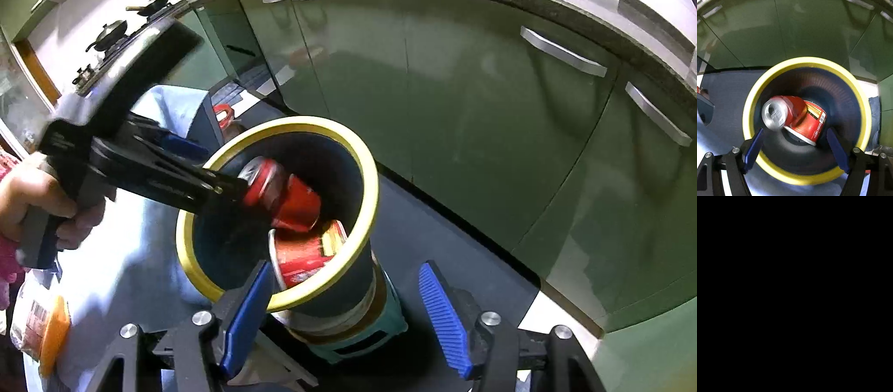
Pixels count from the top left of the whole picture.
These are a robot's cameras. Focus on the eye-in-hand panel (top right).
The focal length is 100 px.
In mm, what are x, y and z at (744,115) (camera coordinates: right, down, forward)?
(-93, 32, 173)

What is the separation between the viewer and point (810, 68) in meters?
0.210

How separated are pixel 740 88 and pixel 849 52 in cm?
96.4

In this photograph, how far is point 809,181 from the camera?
0.125 metres

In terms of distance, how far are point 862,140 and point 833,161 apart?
0.068 meters

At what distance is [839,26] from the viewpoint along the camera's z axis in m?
0.367

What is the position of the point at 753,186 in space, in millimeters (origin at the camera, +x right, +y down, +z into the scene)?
(-235, 498, 385)

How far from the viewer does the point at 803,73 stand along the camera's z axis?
224mm

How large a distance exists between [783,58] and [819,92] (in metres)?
0.564

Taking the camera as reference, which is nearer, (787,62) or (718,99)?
(787,62)

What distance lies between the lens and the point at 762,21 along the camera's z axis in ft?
1.239

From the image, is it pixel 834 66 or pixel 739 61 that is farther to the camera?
pixel 739 61

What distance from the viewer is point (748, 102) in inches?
6.98

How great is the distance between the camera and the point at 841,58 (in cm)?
62.7

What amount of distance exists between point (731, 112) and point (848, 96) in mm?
977

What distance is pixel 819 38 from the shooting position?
48.5 cm

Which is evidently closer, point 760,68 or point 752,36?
point 752,36

